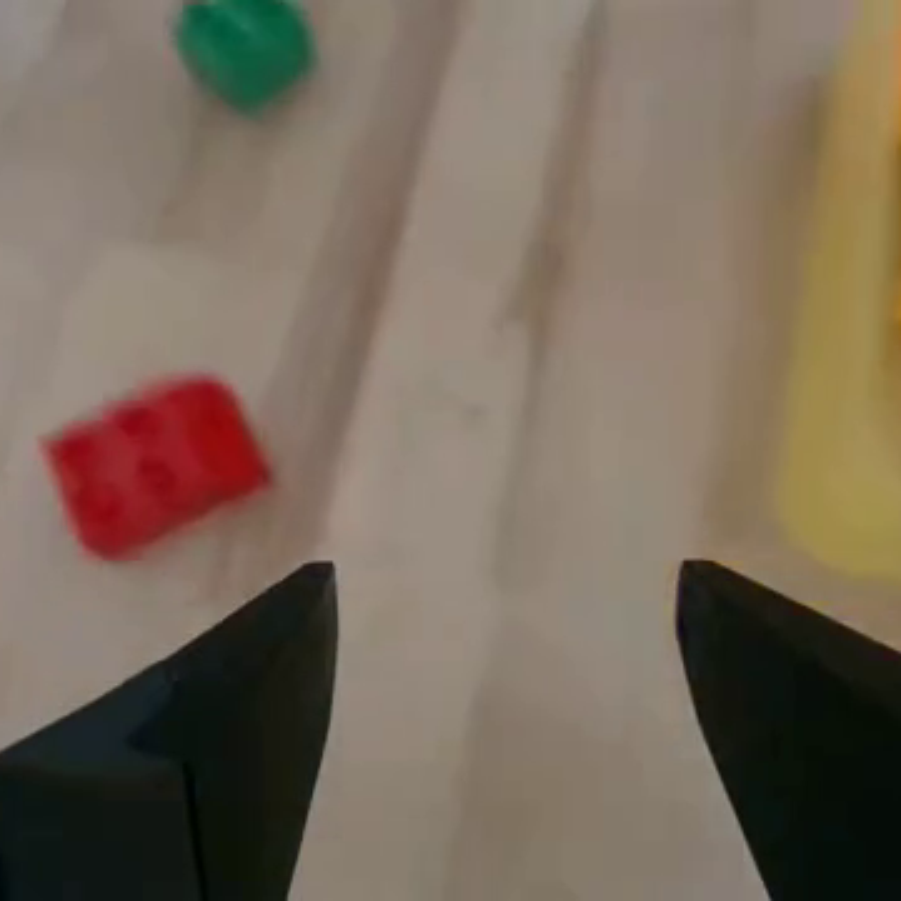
Sorting the image centre and the green block at pixel 249,51 by x descending, which comes first, the centre or the object?
Answer: the centre
Scanning this image right to left, as in Arabic, would you reach the red block at pixel 153,461 after or before the centre?
Answer: after
